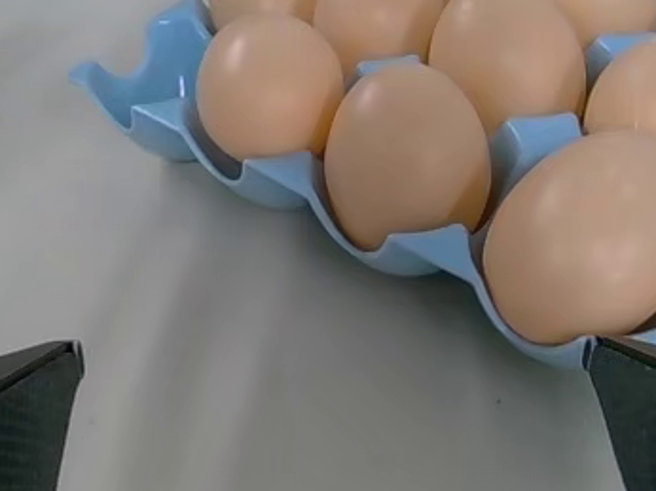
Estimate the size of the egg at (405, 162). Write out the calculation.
True size ≈ 4.1 cm
Endpoints: (387, 65), (418, 229)
Size in the image = √((418 − 387)² + (229 − 65)²) = 167 px
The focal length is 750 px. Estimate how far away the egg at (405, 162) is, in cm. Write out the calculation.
Depth = focal length × true size ÷ size in the image = 750 × 4.1 ÷ 167 = 18.4 cm
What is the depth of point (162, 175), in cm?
23.6
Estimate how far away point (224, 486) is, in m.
0.164
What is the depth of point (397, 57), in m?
0.204
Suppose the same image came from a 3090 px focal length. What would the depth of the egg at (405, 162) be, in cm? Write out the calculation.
Depth = focal length × true size ÷ size in the image = 3090 × 4.1 ÷ 167 = 75.9 cm
